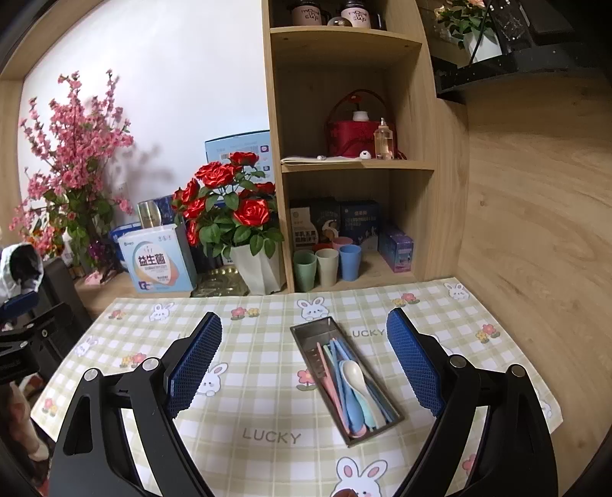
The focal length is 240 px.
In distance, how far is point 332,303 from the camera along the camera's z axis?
616 millimetres

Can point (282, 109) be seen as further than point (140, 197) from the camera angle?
No

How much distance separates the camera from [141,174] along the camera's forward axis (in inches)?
33.92

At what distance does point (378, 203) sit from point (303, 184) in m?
0.30

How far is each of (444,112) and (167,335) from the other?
0.95 meters

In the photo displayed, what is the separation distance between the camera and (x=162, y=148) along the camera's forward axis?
2.698ft

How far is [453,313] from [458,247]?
0.766ft

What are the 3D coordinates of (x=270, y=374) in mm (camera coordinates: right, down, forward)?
(-61, 234, 415)

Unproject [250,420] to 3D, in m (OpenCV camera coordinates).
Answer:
(-0.086, 0.279, 0.318)

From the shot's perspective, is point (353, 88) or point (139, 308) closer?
point (139, 308)

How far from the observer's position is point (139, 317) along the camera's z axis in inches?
22.91

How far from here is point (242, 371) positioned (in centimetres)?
42.4

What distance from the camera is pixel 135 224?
35.55 inches

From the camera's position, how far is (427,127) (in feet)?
1.69

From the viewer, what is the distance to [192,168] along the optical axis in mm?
868

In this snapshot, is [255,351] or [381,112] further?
[381,112]

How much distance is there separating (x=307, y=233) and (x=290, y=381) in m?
0.53

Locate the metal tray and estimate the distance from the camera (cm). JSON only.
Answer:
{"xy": [306, 333], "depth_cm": 49.7}

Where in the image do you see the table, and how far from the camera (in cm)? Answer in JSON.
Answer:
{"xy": [268, 401], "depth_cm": 35.5}
